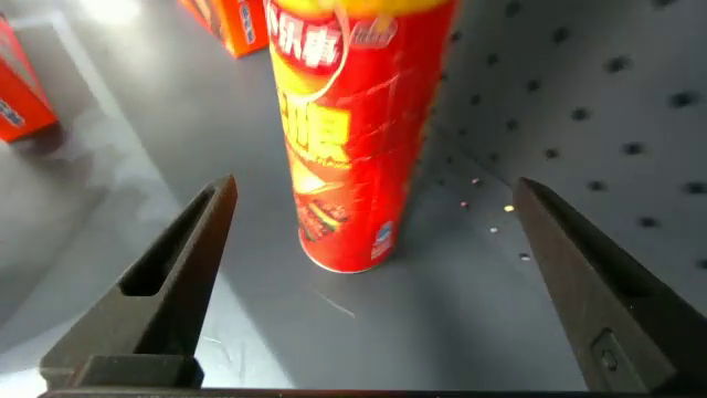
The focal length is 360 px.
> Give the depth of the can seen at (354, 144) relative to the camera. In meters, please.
0.144 m.
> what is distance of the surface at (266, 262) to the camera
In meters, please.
0.254 m.
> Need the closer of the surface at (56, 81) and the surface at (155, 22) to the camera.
The surface at (56, 81).
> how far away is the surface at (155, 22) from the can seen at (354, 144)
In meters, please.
0.402 m.
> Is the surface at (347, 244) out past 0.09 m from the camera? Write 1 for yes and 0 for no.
1
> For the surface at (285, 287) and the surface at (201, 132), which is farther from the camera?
The surface at (201, 132).
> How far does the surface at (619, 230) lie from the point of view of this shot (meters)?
0.181 m.
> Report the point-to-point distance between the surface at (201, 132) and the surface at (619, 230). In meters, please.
0.313 m.
